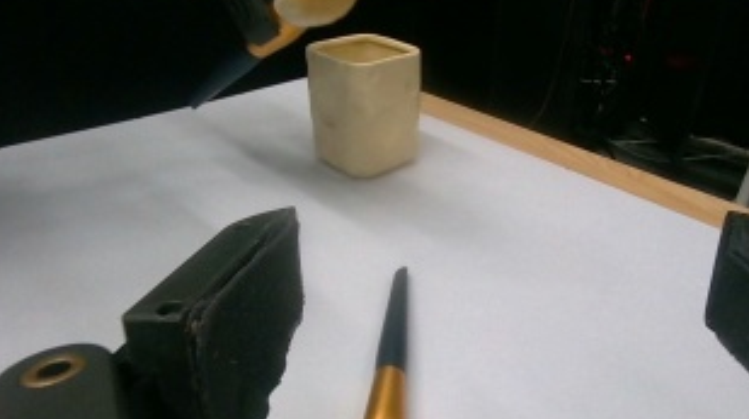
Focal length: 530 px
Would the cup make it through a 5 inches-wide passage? Yes
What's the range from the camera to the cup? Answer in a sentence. Looking through the camera, the cup is about 17.3 inches away.
